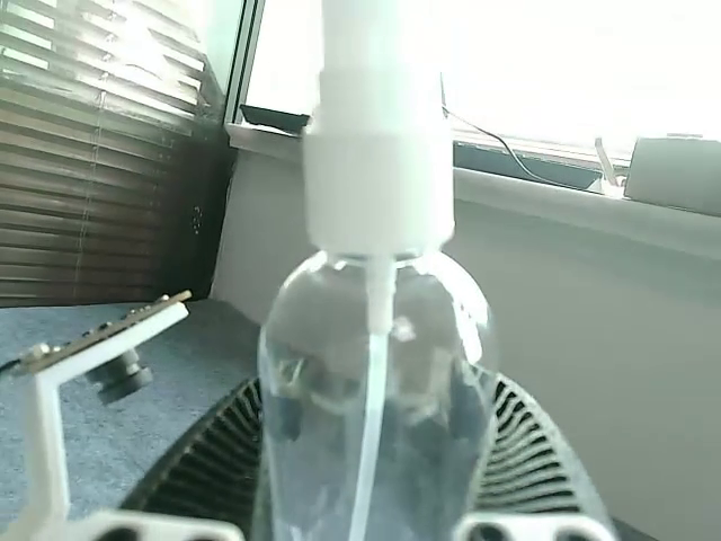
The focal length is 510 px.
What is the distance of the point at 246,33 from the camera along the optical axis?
702 millimetres

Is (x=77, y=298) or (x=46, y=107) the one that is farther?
(x=77, y=298)

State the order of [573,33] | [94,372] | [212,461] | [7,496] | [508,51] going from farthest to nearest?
[508,51] → [573,33] → [7,496] → [94,372] → [212,461]

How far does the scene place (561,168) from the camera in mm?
506

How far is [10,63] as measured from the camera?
0.521m

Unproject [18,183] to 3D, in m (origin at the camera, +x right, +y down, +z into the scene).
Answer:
(-0.387, -0.096, 0.553)

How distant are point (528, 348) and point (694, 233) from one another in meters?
0.174

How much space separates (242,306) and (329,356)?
69.5cm

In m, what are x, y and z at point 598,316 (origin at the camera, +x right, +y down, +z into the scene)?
(0.202, 0.040, 0.459)

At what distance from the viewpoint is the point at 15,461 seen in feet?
1.126

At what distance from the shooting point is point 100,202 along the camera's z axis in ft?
2.055

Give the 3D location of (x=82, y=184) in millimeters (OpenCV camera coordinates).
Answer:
(-343, -102, 601)

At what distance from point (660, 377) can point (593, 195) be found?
0.539ft

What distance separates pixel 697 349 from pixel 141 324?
42.9 centimetres

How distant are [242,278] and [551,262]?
0.456 m

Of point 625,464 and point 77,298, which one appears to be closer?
point 625,464

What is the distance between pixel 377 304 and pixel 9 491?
1.153 ft

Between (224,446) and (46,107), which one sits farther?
(46,107)

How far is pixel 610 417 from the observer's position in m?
0.453

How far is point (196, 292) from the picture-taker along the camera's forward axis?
2.566 feet

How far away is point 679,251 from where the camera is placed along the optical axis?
1.383 ft

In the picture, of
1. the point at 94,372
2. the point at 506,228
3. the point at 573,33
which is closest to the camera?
the point at 94,372

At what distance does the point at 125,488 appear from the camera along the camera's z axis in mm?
347
